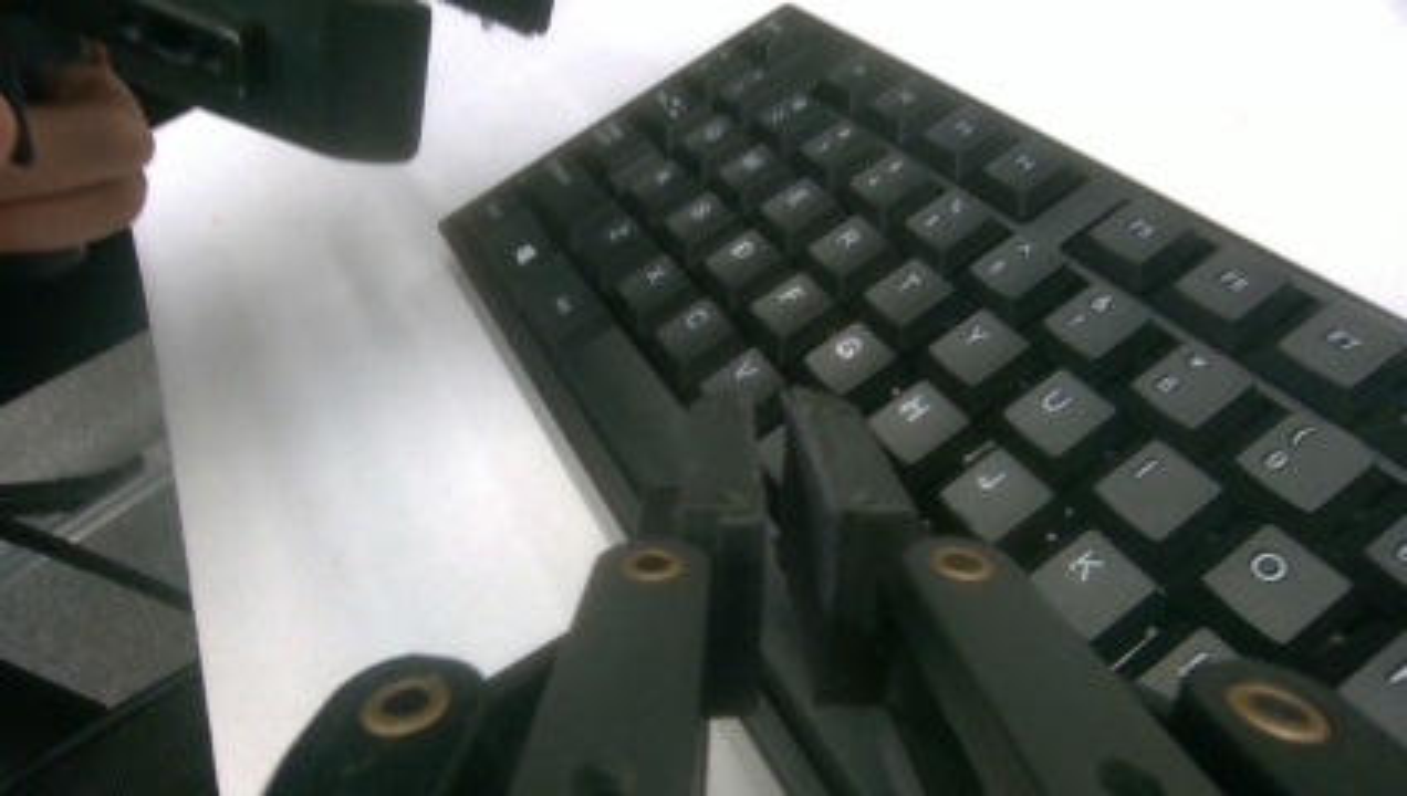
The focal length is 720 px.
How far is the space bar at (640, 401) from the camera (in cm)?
15.3
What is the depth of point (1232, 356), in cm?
12.4
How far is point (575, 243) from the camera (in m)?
0.185
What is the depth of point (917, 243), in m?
0.153
